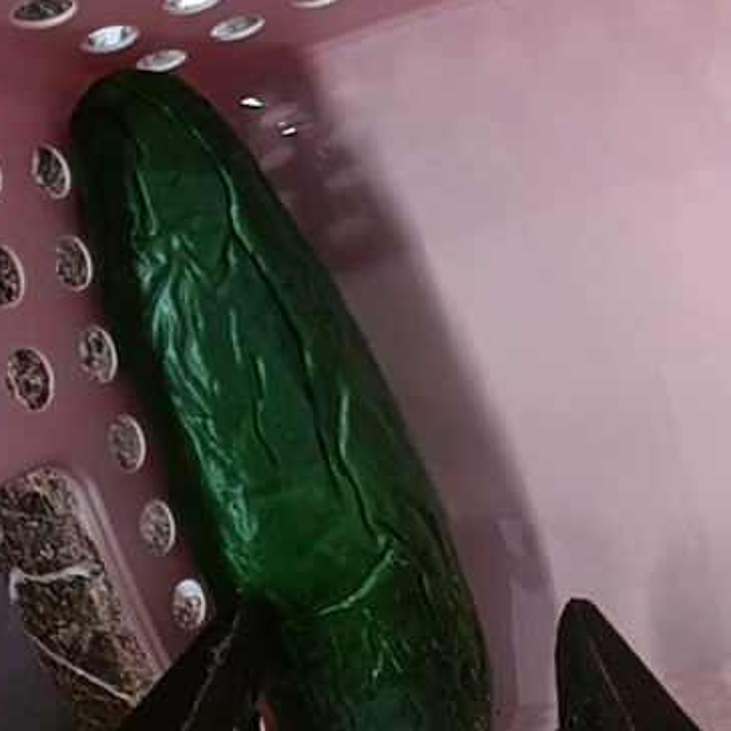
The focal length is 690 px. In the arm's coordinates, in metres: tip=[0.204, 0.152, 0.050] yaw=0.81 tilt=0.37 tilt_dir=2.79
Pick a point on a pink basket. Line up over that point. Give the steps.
Pink basket: pixel (681, 213)
Spot straight below the gripper: (409, 633)
Offset right in the picture ≈ 0.044 m
Offset up in the picture ≈ 0.061 m
Picture right, in the arm's axes = (cos(yaw), sin(yaw)) = (cos(0.81), sin(0.81)) = (0.689, 0.724)
Picture up, in the arm's axes = (-sin(yaw), cos(yaw)) = (-0.724, 0.689)
Move = offset right × picture right + offset up × picture up = 0.044 × (0.689, 0.724) + 0.061 × (-0.724, 0.689) = (-0.014, 0.074) m
Goal = tip + move = (0.204, 0.152) + (-0.014, 0.074) = (0.190, 0.226) m
Distance to move = √((-0.014)² + 0.074²) = 0.075 m
Lined up before moving (within 0.02 m)? 0.075 ≥ 0.02, so no
